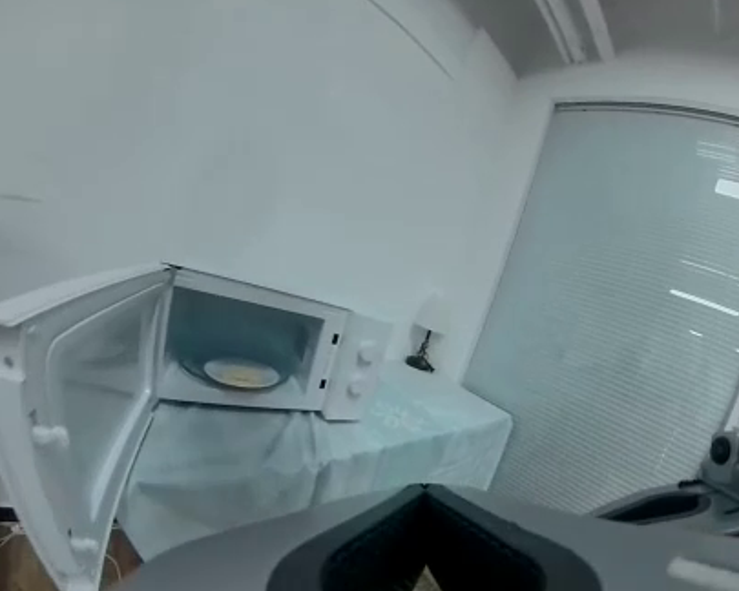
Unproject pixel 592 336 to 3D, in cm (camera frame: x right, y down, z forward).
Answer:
(83.6, 12.2, 82.4)

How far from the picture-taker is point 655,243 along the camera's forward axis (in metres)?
0.722

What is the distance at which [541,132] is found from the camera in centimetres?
123.8

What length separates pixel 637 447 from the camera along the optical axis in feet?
1.850

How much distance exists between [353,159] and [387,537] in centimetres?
110.0

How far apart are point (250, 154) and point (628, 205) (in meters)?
1.386

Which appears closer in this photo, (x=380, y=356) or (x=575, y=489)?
(x=380, y=356)

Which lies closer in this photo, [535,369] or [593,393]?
[593,393]

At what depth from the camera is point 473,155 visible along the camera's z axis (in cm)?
133.3

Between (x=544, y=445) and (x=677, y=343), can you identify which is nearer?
(x=677, y=343)

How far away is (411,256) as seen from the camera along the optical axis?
1250 millimetres

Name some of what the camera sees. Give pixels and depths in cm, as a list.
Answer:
- plate (243,373): 54.4 cm

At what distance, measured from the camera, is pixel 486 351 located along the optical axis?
1.161 metres

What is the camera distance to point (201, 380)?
48.6 centimetres

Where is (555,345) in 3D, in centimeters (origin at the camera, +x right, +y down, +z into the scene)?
(73.7, 17.7, 92.5)

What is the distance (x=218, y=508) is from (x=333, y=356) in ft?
1.108

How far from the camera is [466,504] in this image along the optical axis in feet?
0.235

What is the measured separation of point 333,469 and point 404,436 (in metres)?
0.210
